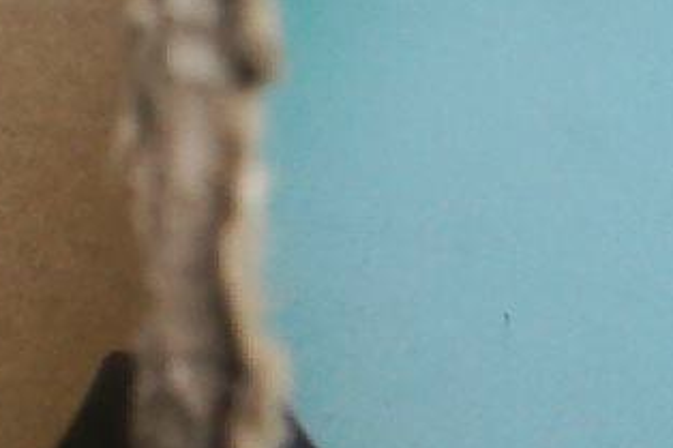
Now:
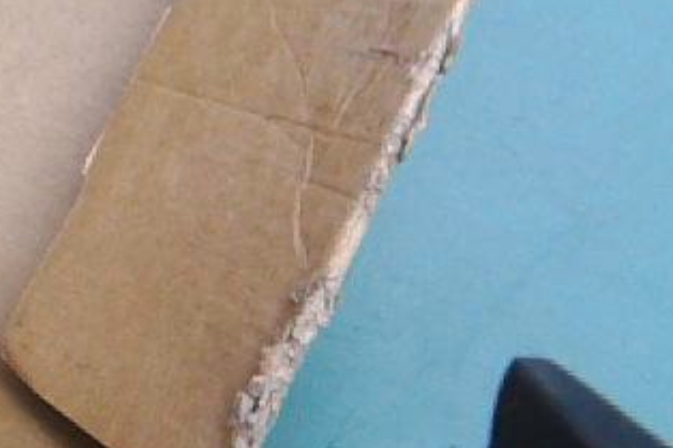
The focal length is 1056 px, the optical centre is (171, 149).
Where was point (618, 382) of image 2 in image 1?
out of view
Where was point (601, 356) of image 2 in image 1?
out of view
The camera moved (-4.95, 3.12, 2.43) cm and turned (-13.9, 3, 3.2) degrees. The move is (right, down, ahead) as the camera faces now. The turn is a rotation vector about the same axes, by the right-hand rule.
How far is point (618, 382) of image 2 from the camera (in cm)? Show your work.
In image 1: out of view, so can't triangulate
Depth: about 33.5 cm
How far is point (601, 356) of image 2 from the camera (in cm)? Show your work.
In image 1: out of view, so can't triangulate
Depth: about 33.6 cm
